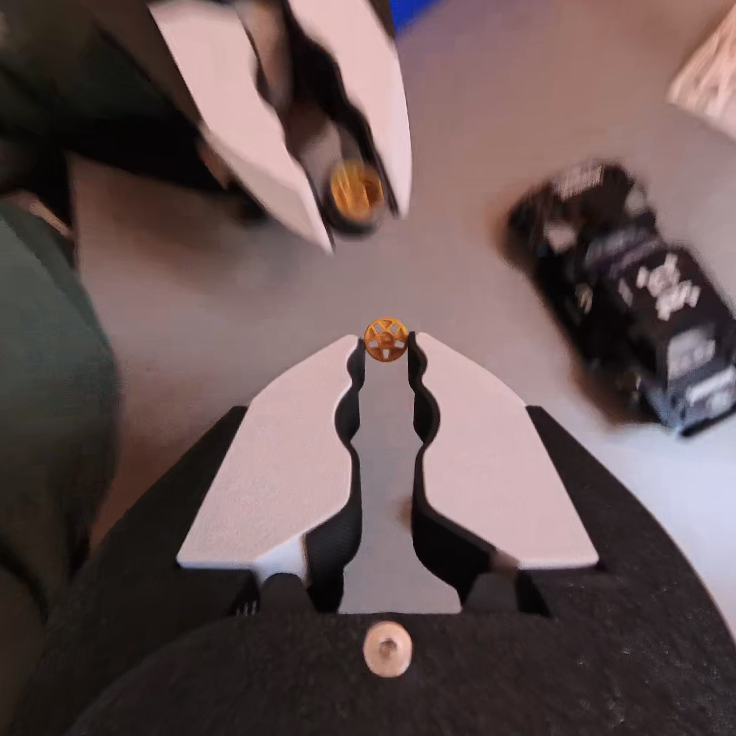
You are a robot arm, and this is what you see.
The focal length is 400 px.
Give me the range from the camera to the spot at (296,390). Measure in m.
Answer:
0.102 m
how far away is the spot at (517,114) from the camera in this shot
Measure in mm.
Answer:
276 mm
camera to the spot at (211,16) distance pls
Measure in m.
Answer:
0.141 m
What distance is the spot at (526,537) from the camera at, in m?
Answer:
0.065 m
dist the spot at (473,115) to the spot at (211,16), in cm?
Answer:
19.4 cm
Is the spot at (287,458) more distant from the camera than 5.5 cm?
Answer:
yes
